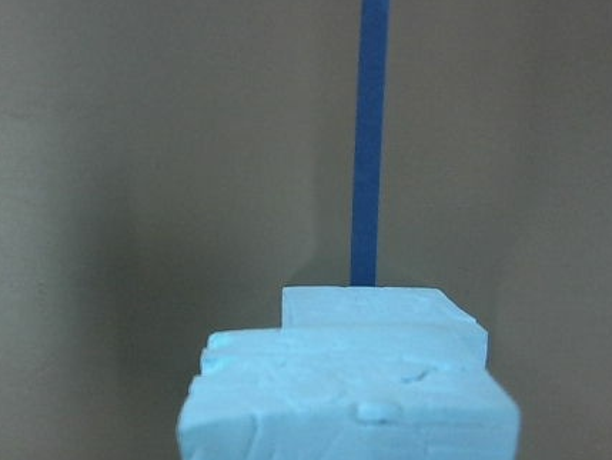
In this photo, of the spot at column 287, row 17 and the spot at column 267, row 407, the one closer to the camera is the spot at column 267, row 407.
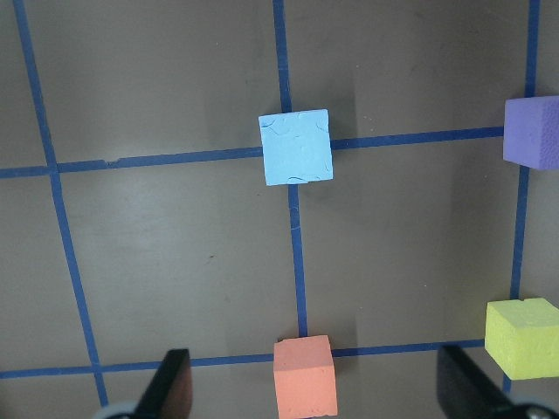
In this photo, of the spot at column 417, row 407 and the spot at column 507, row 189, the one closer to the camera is the spot at column 507, row 189.
